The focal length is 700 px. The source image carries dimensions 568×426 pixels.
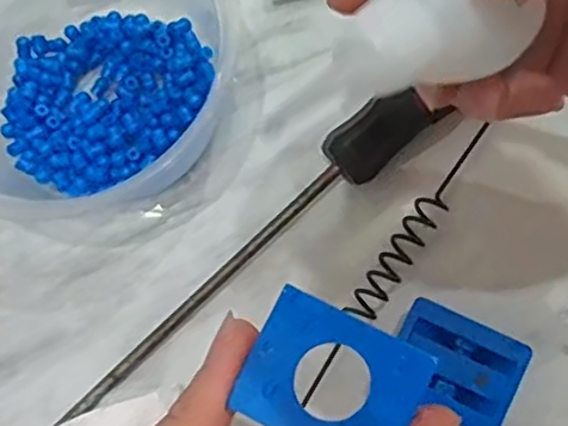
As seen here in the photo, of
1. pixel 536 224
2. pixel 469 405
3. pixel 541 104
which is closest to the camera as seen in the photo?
pixel 541 104

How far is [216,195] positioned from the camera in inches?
10.82

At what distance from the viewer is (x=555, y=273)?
250mm

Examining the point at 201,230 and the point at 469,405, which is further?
the point at 201,230

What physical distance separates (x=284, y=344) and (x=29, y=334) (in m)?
0.144

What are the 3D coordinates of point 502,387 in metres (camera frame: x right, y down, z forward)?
(0.074, 0.059, 0.228)

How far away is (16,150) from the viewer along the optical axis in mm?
276

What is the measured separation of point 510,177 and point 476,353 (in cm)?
7.1

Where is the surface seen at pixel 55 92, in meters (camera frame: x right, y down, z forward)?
(-0.087, -0.046, 0.284)

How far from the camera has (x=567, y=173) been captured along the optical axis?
259 millimetres

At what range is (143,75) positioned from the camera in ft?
0.928

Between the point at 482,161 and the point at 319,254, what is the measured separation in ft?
0.238

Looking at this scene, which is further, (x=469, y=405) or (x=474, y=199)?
(x=474, y=199)

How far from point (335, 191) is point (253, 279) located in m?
0.046

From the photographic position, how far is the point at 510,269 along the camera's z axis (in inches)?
9.97

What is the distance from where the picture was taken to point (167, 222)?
275mm

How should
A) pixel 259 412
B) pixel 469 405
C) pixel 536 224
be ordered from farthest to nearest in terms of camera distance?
1. pixel 536 224
2. pixel 469 405
3. pixel 259 412

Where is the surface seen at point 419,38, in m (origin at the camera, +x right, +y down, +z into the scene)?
(0.026, -0.034, 0.134)

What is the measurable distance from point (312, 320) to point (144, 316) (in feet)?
0.382

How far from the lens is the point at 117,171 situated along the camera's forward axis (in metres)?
0.271

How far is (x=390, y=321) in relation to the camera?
25.3cm

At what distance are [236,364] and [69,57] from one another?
0.560 feet

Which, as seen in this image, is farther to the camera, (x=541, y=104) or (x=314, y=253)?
(x=314, y=253)
